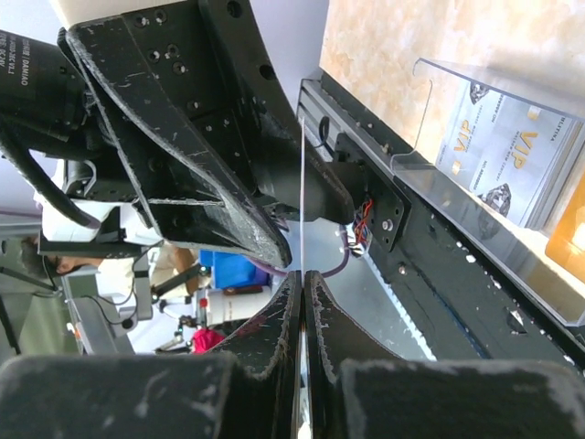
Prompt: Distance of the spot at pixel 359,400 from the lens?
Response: About 3.1 centimeters from the camera.

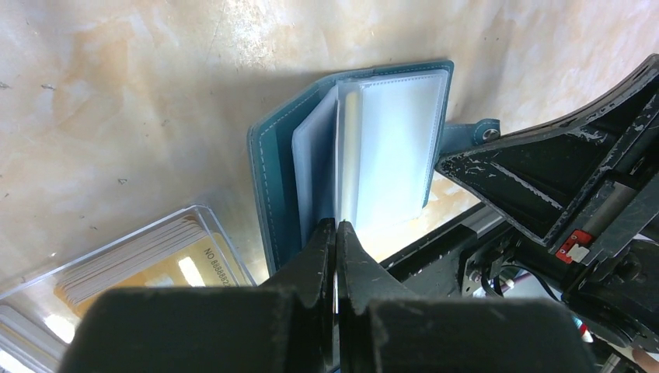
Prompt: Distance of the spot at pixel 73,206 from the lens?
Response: About 12.6 centimeters from the camera.

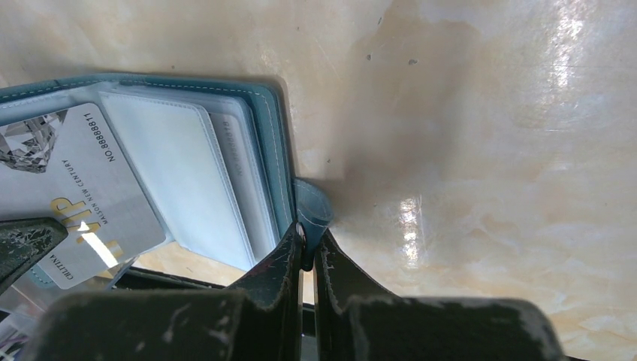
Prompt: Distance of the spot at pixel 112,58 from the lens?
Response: About 13.3 centimeters from the camera.

